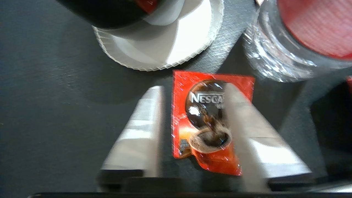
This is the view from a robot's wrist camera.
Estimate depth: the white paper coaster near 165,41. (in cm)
16 cm
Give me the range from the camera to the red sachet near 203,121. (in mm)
144 mm
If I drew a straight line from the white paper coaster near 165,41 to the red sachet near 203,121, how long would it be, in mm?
78 mm
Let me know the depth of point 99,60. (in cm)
17 cm
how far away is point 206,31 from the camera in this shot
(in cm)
16 cm
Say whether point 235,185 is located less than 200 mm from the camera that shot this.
yep
